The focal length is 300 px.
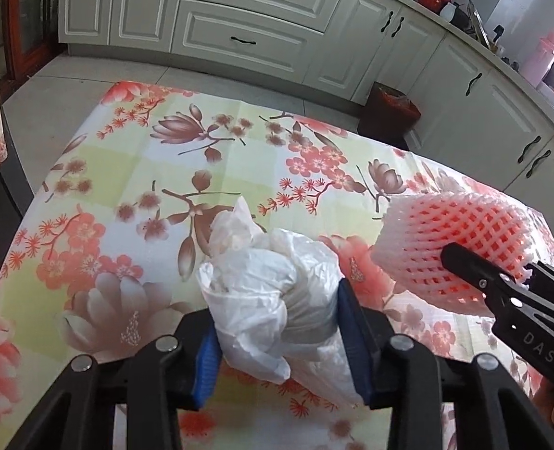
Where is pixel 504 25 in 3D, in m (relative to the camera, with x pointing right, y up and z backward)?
(1.305, 1.140, -1.022)

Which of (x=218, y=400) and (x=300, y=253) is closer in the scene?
(x=300, y=253)

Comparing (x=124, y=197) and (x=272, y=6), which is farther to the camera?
(x=272, y=6)

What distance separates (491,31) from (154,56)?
188.5 cm

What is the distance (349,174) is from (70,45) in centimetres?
187.3

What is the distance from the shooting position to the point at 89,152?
209mm

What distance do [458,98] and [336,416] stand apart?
4.566ft

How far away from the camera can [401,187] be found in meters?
0.307

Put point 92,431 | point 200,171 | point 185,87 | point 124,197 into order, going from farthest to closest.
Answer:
point 185,87 > point 200,171 > point 124,197 > point 92,431

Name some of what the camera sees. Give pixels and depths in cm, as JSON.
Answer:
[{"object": "crumpled white plastic bag", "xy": [271, 297], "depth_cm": 10.5}, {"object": "flowered tablecloth", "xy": [132, 167], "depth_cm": 21.6}]

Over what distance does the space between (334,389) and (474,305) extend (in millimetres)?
110

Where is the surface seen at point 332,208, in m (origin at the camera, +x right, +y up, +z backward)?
(0.048, 0.014, -0.256)

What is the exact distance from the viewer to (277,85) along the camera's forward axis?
4.943 feet

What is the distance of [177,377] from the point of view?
6.8cm

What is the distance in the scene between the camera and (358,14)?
113.3 cm

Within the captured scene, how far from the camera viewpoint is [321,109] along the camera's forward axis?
1587mm

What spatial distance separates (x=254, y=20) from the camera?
1187mm

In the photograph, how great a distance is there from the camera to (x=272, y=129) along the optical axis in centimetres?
29.5
